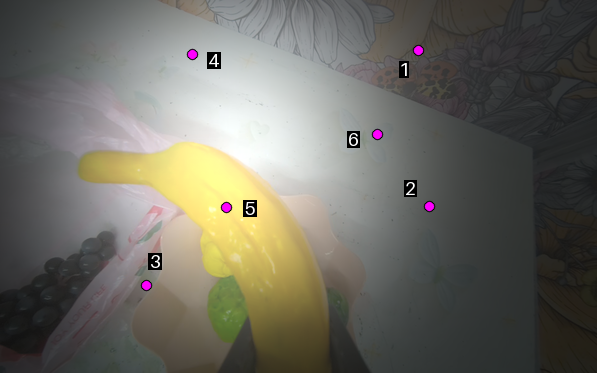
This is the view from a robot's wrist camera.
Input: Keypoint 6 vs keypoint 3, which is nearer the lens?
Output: Pretty sure it's keypoint 3.
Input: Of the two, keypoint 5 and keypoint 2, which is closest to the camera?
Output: Keypoint 5 is closer.
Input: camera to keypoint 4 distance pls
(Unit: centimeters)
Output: Maybe 37.8 centimeters.
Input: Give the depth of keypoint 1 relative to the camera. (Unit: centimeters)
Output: Close to 34.6 centimeters.
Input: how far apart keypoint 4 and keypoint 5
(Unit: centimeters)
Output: roughly 42.5 centimeters
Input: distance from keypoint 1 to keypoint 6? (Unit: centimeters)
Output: That's roughly 13.6 centimeters.
